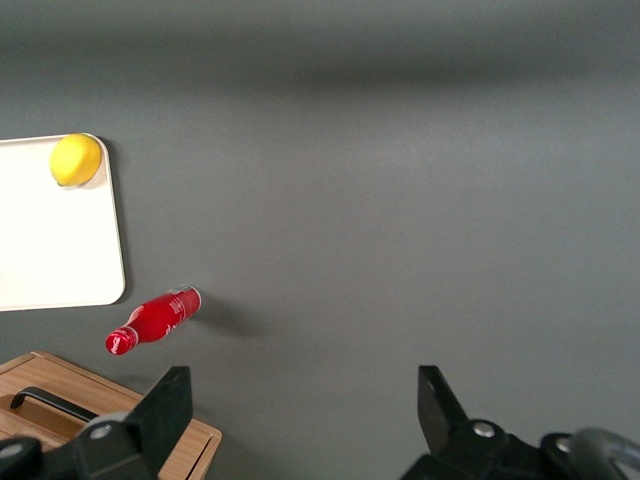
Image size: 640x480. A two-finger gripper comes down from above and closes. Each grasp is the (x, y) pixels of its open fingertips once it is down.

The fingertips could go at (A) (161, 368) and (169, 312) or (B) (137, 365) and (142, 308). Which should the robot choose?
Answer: B

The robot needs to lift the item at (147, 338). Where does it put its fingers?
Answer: [[123, 305], [140, 362]]

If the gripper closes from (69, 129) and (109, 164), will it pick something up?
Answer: Yes

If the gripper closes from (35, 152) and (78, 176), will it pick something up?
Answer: No

